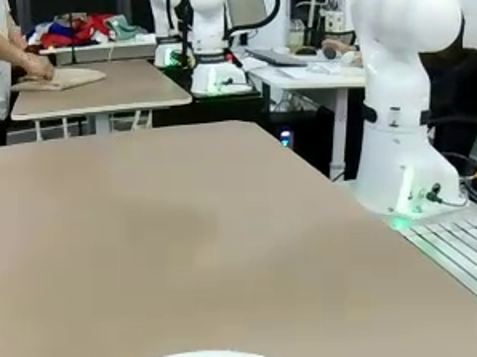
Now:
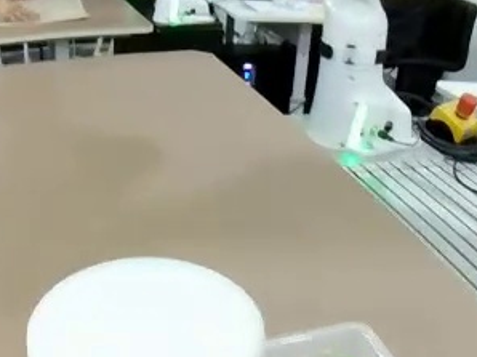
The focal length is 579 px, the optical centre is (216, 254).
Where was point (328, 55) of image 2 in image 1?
[372, 119]
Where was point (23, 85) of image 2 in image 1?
[67, 159]
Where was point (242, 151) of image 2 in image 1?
[295, 221]
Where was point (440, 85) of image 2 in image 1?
out of view
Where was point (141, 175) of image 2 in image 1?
[194, 250]
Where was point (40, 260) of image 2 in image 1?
[94, 341]
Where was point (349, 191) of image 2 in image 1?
[407, 258]
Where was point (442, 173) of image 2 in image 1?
out of view
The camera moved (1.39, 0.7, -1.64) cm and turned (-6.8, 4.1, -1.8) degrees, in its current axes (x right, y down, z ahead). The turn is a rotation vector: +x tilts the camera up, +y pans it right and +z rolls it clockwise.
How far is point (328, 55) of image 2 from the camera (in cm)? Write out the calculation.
Same point in image 1: (372, 119)
Lens distortion: too large to triangulate
Estimated depth ≈ 91.8 cm
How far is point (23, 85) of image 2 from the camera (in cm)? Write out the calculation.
Same point in image 1: (67, 159)
Lens distortion: too large to triangulate
Estimated depth ≈ 85.0 cm
